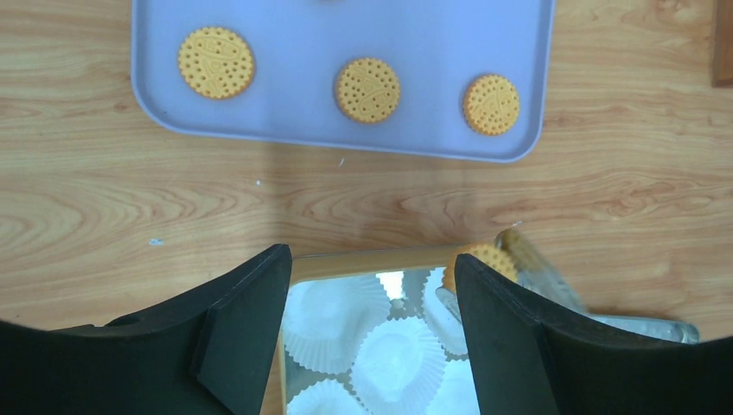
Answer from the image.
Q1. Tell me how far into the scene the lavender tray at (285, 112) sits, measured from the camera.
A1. 274 mm.

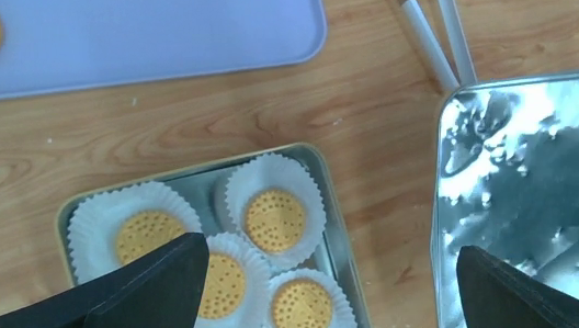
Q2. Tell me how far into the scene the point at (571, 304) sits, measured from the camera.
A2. 88 mm.

